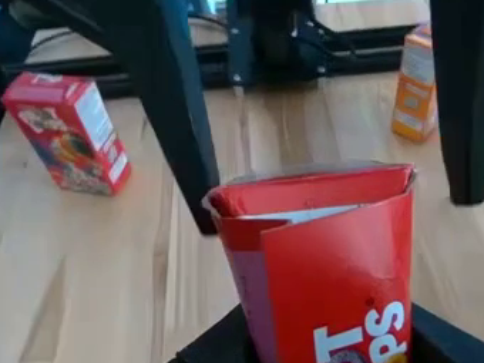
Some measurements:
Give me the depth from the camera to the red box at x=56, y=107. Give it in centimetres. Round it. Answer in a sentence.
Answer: The range from the camera to the red box at x=56, y=107 is 42 cm.
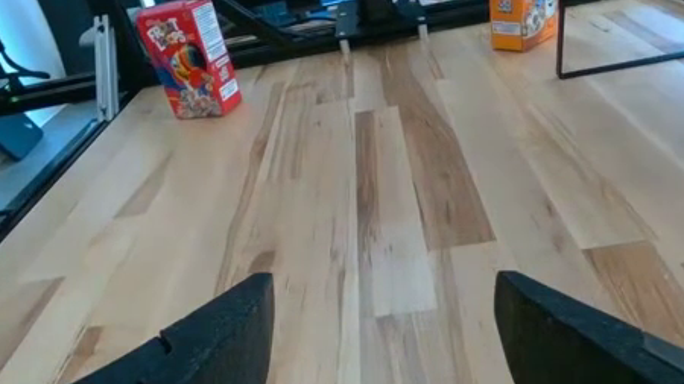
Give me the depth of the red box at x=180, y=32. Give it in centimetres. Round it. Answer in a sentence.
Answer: The range from the camera to the red box at x=180, y=32 is 53 cm.
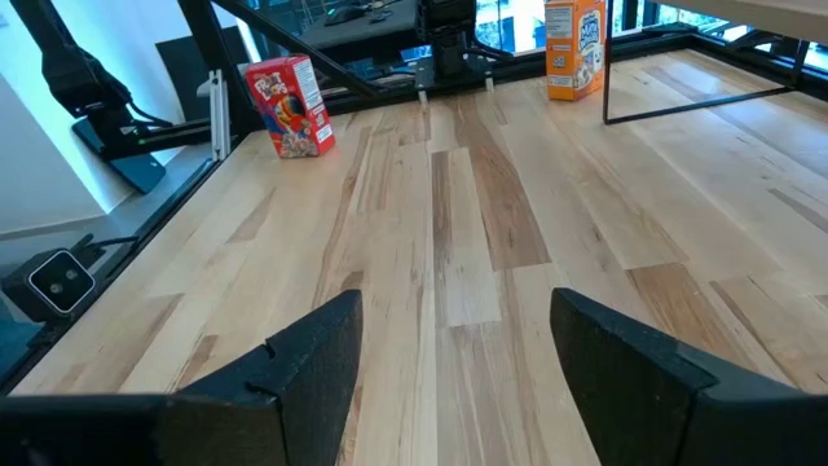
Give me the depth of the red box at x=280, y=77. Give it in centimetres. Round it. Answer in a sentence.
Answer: The range from the camera to the red box at x=280, y=77 is 52 cm.
